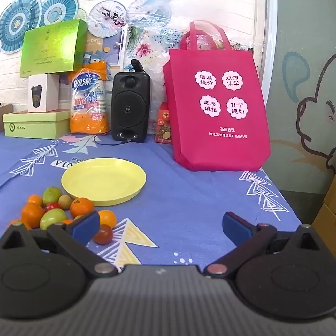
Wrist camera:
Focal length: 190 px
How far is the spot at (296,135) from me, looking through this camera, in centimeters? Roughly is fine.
74 centimeters

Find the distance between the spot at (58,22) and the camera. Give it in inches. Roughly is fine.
19 inches

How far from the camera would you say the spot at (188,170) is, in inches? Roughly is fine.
20 inches

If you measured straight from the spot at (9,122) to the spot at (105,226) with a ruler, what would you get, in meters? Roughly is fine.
0.67 meters

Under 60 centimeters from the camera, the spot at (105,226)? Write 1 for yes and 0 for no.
1

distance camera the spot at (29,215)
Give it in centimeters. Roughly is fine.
24 centimeters

